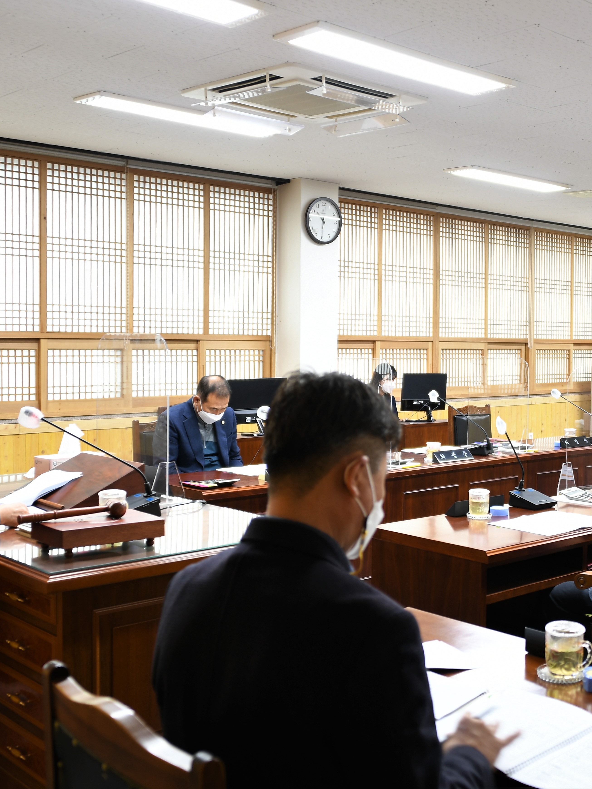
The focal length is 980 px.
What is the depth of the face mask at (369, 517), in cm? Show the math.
Endpoints: (367, 458), (349, 561)
Physical size ≈ 15.2 cm
Size in the image = √((367 − 349)² + (561 − 458)²) = 105 px
Distance = focal length × physical size ÷ size in the image = 980 × 15.2 ÷ 105 = 141.9 cm
